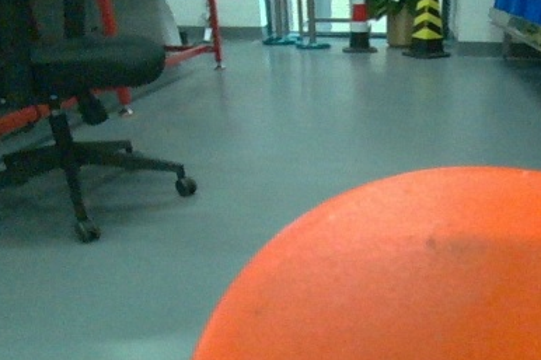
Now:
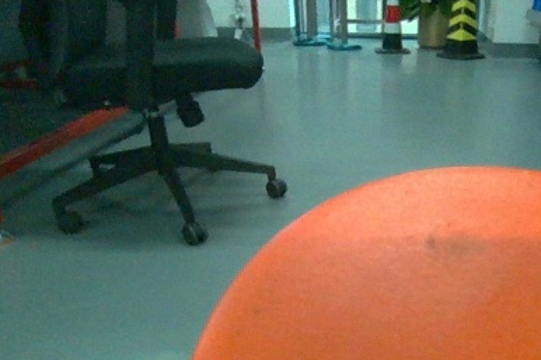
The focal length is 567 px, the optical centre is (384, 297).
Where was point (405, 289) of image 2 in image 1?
moved
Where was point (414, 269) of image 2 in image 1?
moved
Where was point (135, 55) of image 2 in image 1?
[11, 53]
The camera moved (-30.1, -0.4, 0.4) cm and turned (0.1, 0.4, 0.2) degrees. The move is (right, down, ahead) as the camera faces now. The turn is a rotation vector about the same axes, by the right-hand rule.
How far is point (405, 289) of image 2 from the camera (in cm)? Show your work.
In image 1: it moved, so can't triangulate
Depth ~ 8.5 cm
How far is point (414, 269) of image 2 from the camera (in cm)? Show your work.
In image 1: it moved, so can't triangulate
Depth ~ 8.8 cm
